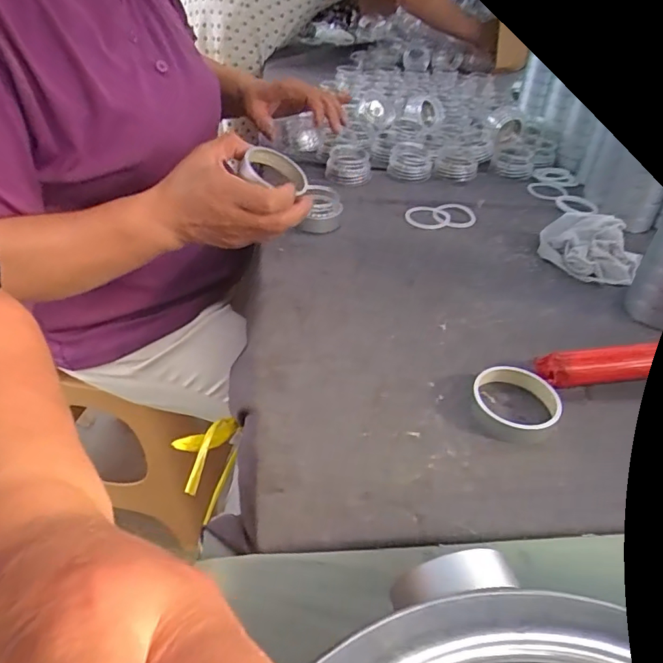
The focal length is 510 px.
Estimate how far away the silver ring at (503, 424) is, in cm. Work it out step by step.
Edge pixels: (472, 405), (562, 405)
Physical span ≈ 7.0 cm
Span in pixels = 562 - 472 = 90 px
Depth = focal length · physical span / span in pixels = 510 · 7.0 / 90 = 39.7 cm
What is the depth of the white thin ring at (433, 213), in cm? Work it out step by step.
Edge pixels: (403, 216), (450, 220)
Physical span ≈ 5.9 cm
Span in pixels = √((450 - 403)² + (220 - 216)²) = 47 px
Depth = focal length · physical span / span in pixels = 510 · 5.9 / 47 = 64.0 cm
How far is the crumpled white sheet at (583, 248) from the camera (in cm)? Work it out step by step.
Edge pixels: (538, 244), (642, 257)
Physical span ≈ 11.0 cm
Span in pixels = √((642 - 538)² + (257 - 244)²) = 105 px
Depth = focal length · physical span / span in pixels = 510 · 11.0 / 105 = 53.4 cm
